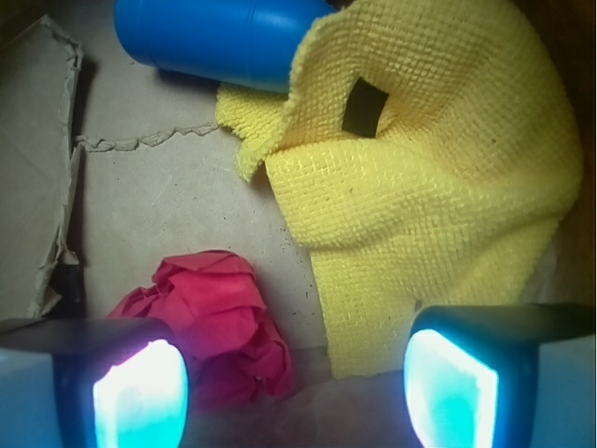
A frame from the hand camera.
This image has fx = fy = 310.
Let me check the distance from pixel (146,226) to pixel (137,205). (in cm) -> approx. 1.0cm
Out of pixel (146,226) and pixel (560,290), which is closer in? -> pixel (560,290)
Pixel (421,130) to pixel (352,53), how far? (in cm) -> approx. 3.5cm
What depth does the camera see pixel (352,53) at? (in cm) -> approx. 8.8cm
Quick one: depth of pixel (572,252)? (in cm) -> approx. 8.0cm
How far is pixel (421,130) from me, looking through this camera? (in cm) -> approx. 10.2cm
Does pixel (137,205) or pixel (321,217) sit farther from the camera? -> pixel (137,205)
